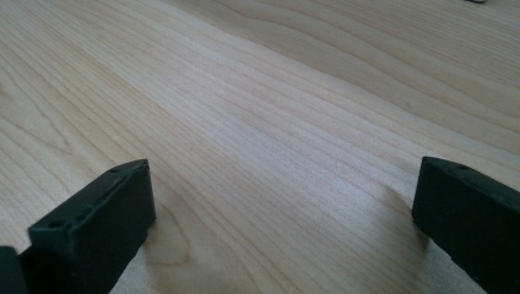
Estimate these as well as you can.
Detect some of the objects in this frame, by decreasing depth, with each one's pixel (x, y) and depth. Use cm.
- small black object: [472, 216], 7.3 cm
- small black object: [86, 243], 6.1 cm

